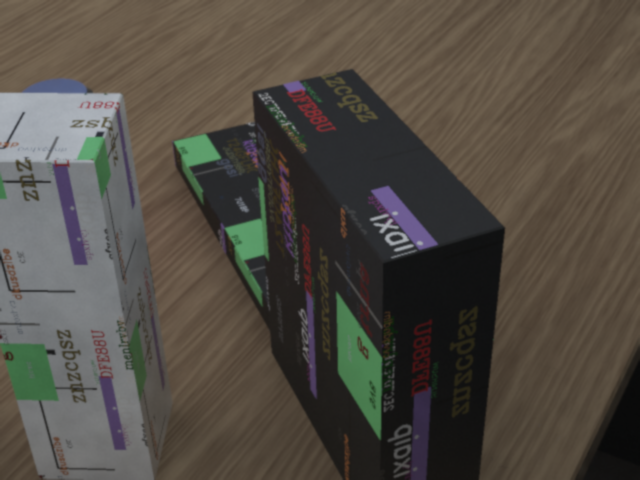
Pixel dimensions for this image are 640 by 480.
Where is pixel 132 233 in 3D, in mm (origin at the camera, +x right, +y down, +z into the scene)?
(-98, -3, 540)

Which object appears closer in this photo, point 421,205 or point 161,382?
point 421,205

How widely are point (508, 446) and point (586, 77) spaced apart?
47.1 cm

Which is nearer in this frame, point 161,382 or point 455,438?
point 455,438

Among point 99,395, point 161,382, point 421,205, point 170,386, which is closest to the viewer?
point 421,205

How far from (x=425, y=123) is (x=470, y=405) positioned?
0.431 m

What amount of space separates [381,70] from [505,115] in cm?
13.9

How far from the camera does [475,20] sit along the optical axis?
1074 millimetres

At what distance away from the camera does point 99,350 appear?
53.9 cm

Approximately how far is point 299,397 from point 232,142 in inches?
10.89

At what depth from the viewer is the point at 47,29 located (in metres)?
1.083

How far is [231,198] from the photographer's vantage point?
78.5cm

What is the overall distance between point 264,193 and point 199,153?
25.2 centimetres

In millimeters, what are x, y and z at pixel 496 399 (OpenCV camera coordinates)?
(111, 100, 647)

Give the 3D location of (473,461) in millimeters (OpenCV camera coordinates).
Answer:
(82, 119, 555)

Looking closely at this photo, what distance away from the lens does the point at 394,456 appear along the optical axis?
524 mm

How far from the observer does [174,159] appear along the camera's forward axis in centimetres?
86.4

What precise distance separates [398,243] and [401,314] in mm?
35

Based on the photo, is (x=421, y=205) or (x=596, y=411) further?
(x=596, y=411)

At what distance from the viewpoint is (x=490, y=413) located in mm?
638

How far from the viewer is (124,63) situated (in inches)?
40.09

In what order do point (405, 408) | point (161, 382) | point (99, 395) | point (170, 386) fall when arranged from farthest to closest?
point (170, 386)
point (161, 382)
point (99, 395)
point (405, 408)

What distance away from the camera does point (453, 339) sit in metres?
0.491
